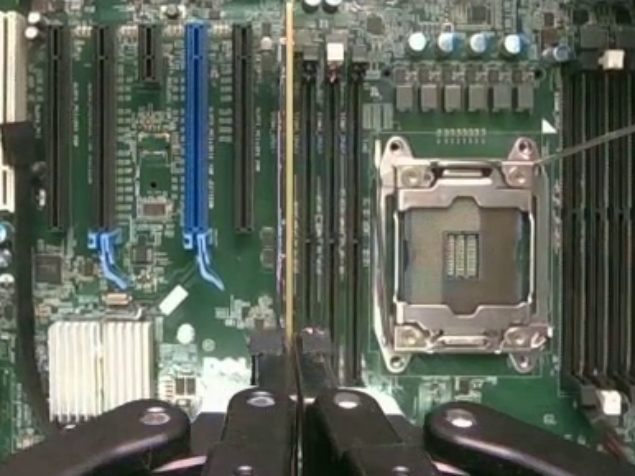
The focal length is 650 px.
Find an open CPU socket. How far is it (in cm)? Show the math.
Pixel: (461, 252)
Edge pixels: (462, 158), (462, 353)
Size in the image = 353 − 158 = 195 px
Actual size ≈ 8.4 cm
Depth = focal length × actual size / size in the image = 650 × 8.4 / 195 = 28.0 cm
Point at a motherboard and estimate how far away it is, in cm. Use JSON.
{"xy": [150, 186], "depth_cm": 28.8}
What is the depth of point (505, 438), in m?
0.09
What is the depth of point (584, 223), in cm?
28.2
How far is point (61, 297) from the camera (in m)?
0.29
